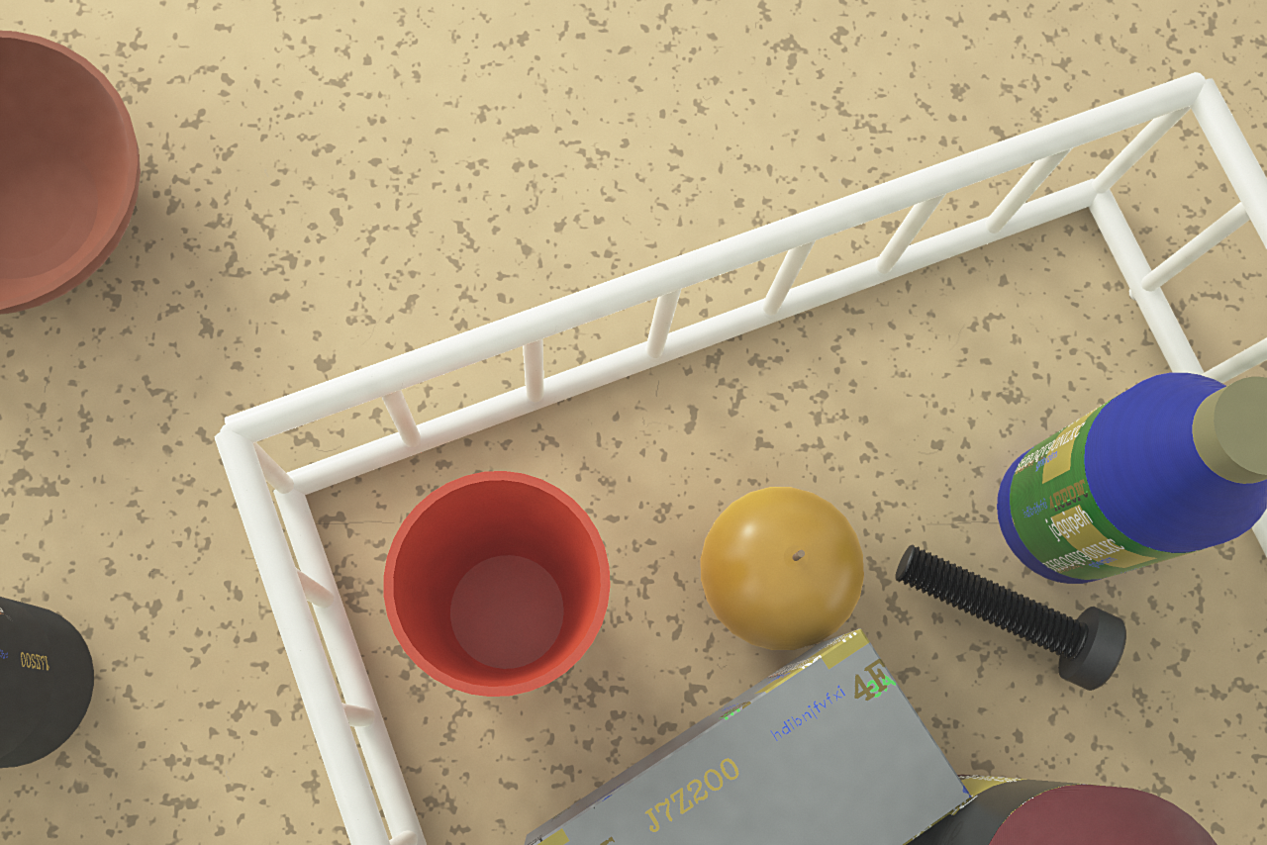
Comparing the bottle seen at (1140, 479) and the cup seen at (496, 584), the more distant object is the cup.
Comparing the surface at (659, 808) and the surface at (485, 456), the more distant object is the surface at (485, 456).
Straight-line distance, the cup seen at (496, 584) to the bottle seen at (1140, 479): 23.6 centimeters.
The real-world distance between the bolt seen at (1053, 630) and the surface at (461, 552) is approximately 22.6 centimeters.
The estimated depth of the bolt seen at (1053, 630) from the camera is 48.6 centimeters.
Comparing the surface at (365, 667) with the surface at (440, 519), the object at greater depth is the surface at (365, 667).
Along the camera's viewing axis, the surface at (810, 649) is 49.4 centimeters out.
